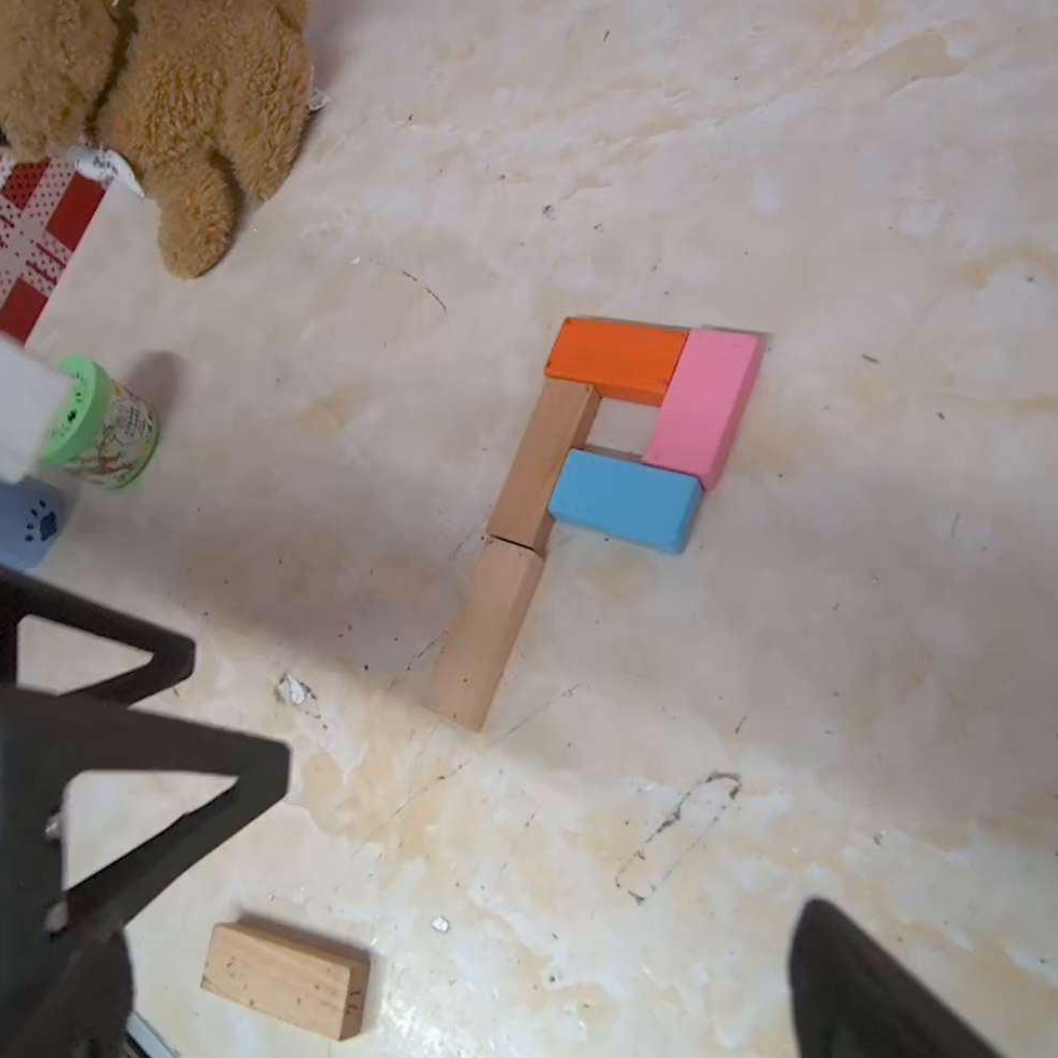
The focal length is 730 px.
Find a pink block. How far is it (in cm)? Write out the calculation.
Location: (716, 362)
Edges: (680, 471), (729, 332)
Apparent size = sqrt((729 - 680)**2 + (471 - 332)**2) = 147 px
Real size ~ 6.0 cm
Distance from the camera = focal length * real size / apparent size = 730 * 6.0 / 147 = 29.8 cm
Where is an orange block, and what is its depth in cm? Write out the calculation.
Location: (608, 354)
Edges: (553, 349), (675, 368)
Apparent size = sqrt((675 - 553)**2 + (368 - 349)**2) = 123 px
Real size ~ 5.7 cm
Distance from the camera = focal length * real size / apparent size = 730 * 5.7 / 123 = 33.8 cm
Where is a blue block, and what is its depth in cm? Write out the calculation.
Location: (623, 498)
Edges: (558, 478), (693, 518)
Apparent size = sqrt((693 - 558)**2 + (518 - 478)**2) = 141 px
Real size ~ 5.9 cm
Distance from the camera = focal length * real size / apparent size = 730 * 5.9 / 141 = 30.5 cm
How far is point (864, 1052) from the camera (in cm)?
7.4
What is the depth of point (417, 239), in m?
0.430
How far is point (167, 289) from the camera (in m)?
0.535
